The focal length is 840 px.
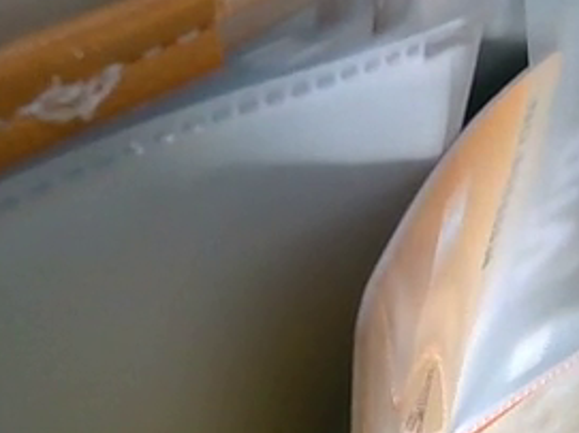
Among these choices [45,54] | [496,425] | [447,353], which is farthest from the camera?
[496,425]

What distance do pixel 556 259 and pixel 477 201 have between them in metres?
0.04

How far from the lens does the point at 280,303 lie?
7.7cm

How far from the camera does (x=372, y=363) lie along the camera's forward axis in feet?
0.27

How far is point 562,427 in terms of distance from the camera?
0.652 ft

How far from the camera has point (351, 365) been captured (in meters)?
0.09

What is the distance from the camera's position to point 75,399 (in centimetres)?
6.5

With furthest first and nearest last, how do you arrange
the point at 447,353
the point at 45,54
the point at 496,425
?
the point at 496,425
the point at 447,353
the point at 45,54

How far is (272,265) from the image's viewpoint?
0.242 feet

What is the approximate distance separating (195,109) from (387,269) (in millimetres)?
27

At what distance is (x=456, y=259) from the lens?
95mm

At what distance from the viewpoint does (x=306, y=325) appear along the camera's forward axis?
0.08 metres

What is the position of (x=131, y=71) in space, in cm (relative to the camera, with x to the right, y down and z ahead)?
(-1.1, -1.0, 6.0)

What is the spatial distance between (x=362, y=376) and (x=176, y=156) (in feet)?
0.10

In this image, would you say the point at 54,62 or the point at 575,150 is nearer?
the point at 54,62

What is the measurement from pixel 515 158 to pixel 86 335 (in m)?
0.06

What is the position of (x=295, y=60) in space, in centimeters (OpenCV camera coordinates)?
(0.1, -1.2, 6.7)

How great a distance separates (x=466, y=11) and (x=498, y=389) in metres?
0.07

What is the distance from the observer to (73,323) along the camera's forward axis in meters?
0.06

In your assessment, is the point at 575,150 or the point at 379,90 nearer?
the point at 379,90

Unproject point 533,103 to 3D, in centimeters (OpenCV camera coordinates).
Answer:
(2.8, -1.3, 9.6)

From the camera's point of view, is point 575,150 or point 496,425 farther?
point 496,425
